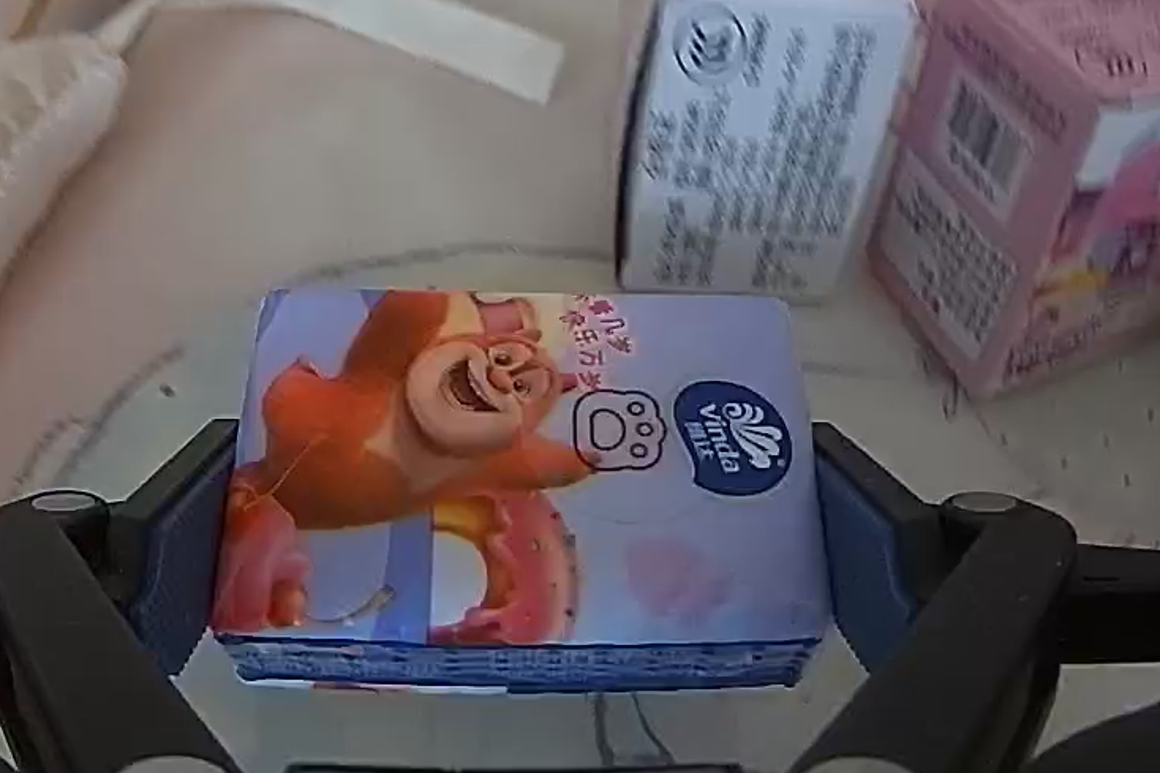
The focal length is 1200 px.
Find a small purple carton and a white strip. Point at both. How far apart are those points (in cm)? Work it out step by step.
Small purple carton: pixel (470, 489), depth ≈ 12.8 cm
White strip: pixel (399, 3), depth ≈ 33.4 cm
Gap across the image ≈ 9.4 cm
Depth gap = 33.4 - 12.8 = 20.6 cm
Total distance = sqrt(gap across the image^2 + depth gap^2) = sqrt(9.4^2 + 20.6^2) = 22.6 cm
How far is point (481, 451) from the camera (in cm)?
13.1
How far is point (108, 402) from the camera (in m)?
0.220
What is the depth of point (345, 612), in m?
0.120
